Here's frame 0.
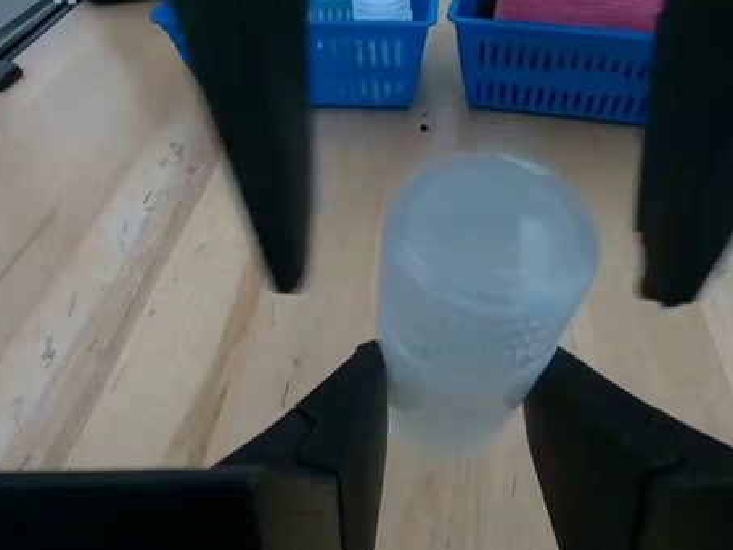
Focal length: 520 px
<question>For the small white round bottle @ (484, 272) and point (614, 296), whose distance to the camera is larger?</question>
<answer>Point (614, 296).</answer>
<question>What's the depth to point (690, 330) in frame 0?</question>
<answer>0.199 m.</answer>
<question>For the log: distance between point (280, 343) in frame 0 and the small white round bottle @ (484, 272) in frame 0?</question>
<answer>0.149 m.</answer>
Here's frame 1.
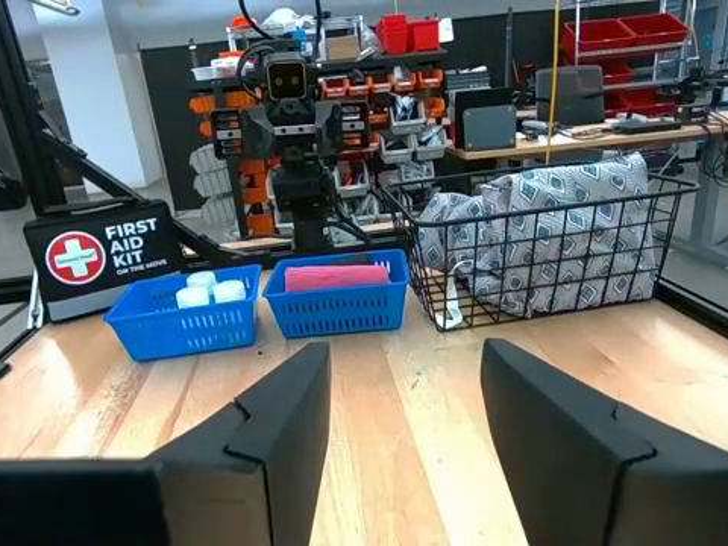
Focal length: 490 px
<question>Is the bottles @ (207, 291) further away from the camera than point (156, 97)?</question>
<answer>No.</answer>
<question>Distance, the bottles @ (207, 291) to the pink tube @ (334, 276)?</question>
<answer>0.137 m.</answer>
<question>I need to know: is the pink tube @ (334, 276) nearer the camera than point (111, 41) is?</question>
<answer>Yes.</answer>
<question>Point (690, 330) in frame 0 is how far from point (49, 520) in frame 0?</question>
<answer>0.221 m.</answer>
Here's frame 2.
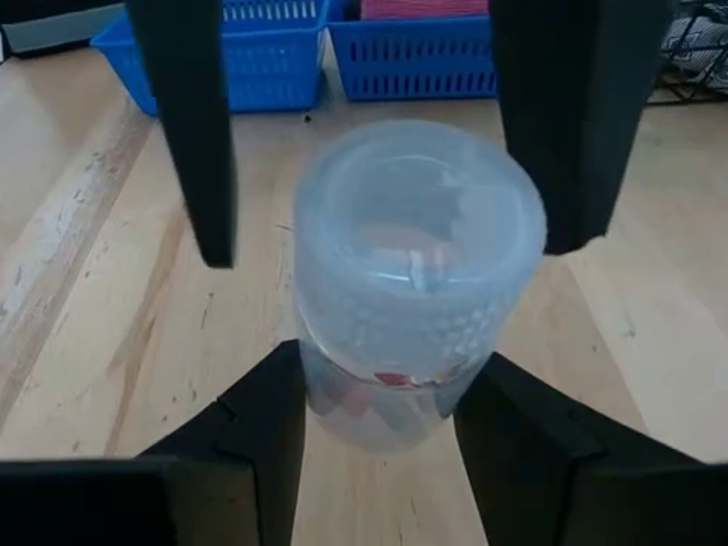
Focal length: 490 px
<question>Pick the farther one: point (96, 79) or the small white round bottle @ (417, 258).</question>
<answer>Point (96, 79).</answer>
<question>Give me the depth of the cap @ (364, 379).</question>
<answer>0.077 m.</answer>
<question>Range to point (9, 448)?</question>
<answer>0.167 m.</answer>
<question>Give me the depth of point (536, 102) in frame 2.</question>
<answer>0.081 m.</answer>
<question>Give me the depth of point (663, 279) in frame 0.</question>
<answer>0.074 m.</answer>
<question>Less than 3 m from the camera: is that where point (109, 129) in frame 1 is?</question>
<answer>No.</answer>
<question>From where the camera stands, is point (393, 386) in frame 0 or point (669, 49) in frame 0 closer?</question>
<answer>Point (669, 49) in frame 0.</answer>
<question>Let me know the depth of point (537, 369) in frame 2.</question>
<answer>0.190 m.</answer>
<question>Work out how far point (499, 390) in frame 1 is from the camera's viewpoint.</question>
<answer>0.094 m.</answer>
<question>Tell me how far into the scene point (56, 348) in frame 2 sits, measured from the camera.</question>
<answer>0.199 m.</answer>
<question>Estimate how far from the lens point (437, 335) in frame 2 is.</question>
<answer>0.065 m.</answer>
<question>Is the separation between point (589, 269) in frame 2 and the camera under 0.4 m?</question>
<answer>Yes.</answer>
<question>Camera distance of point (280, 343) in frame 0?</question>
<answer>0.209 m.</answer>
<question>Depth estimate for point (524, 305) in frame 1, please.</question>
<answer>0.495 m.</answer>
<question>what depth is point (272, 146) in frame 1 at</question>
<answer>0.534 m.</answer>
